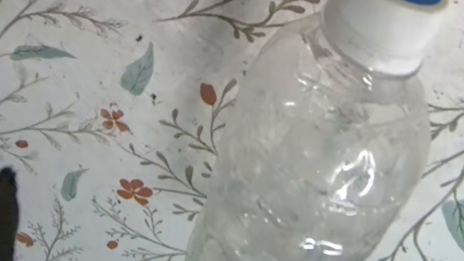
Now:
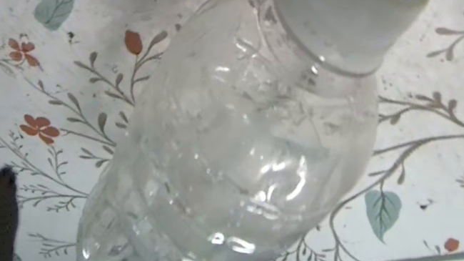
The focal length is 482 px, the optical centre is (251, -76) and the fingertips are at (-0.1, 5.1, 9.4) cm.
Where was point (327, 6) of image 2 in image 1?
[365, 25]
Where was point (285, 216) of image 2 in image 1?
[363, 211]
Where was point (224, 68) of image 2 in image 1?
[291, 103]
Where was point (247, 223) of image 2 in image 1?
[331, 223]
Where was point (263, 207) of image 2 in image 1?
[342, 206]
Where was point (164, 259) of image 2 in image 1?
out of view
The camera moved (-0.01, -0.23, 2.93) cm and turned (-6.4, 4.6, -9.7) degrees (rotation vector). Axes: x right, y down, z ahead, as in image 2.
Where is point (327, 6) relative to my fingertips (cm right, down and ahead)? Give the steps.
Same point in image 1: (365, 25)
Lens distortion: small, but non-square pixels can throw off triangulation
Depth ≈ 10.5 cm
Right of the camera = (x - centre x) × depth / focal length = (327 - 251) × 10.5 / 482 = 1.7 cm
Down from the camera = (y - centre y) × depth / focal length = (6 - (-76)) × 10.5 / 482 = 1.8 cm
From the fingertips = (right, down, depth) - fingertips = (1.7, 1.8, 10.5) - (-0.1, 5.1, 9.4) = (1.8, -3.3, 1.1) cm
Is that point where the fingertips would close? no
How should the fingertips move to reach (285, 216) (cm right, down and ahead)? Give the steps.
Same point in image 1: (363, 211)
Lens distortion: small
Without the rotation = (363, 211) rotated by (6.4, -4.6, 9.7) degrees = (276, 150)
Parallax in y = 150 - 216 = -66 px
Pixels from centre = 150 - (-76) = 226 px
Depth = (focal length × move down - pixels from centre × move ahead) / parallax = (482 × (-0.23) - 226 × 2.93) / (-66) = (-110.86 - 662.18) / (-66) = -773.04 / (-66) = 11.7 cm
Right of the camera ≈ 0.8 cm
Down from the camera ≈ 6.6 cm
From the fingertips = (right, down, depth) - fingertips = (0.8, 6.6, 11.7) - (-0.1, 5.1, 9.4) = (0.9, 1.5, 2.3) cm
Is that point where the fingertips would close? no
